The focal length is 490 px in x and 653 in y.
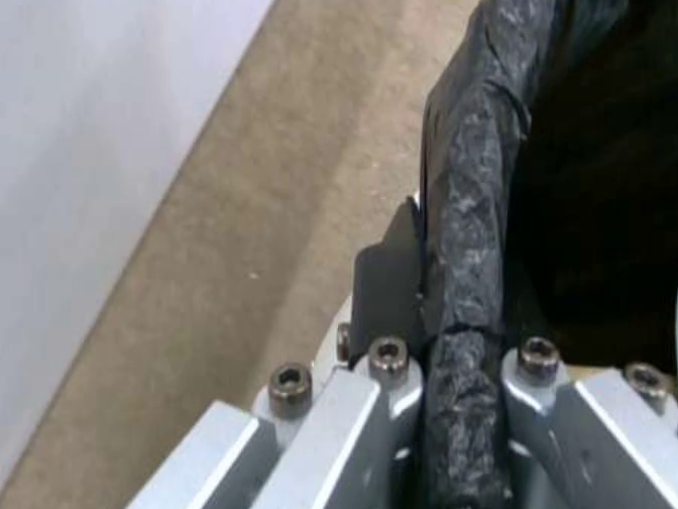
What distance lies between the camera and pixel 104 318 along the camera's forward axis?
1.554 ft

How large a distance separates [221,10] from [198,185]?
133 millimetres

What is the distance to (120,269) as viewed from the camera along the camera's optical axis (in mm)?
471

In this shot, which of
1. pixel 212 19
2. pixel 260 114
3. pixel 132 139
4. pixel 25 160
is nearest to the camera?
pixel 25 160

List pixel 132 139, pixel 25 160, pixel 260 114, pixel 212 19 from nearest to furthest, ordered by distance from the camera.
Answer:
1. pixel 25 160
2. pixel 132 139
3. pixel 212 19
4. pixel 260 114

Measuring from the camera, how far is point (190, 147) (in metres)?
0.519

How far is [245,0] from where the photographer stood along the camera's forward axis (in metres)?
0.526

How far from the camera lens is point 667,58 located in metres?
0.155

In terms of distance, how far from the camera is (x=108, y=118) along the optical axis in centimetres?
38.5

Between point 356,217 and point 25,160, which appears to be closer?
point 25,160

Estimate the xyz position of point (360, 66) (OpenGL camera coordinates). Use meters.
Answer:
(0.027, 0.169, -0.587)

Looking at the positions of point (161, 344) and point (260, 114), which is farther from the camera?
point (260, 114)

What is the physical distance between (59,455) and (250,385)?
0.523 ft

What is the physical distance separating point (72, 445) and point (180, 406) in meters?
0.087

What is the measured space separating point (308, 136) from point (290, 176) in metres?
0.043

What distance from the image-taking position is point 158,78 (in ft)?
1.402

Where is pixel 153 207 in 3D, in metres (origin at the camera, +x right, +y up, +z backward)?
(-0.176, 0.034, -0.491)

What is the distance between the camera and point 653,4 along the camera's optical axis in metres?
0.144

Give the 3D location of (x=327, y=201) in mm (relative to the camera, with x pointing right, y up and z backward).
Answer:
(-11, 42, -528)

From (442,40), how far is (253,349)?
368mm

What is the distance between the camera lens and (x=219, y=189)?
0.522 meters

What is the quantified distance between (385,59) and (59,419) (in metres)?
0.435

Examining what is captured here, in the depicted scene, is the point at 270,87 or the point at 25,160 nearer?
the point at 25,160
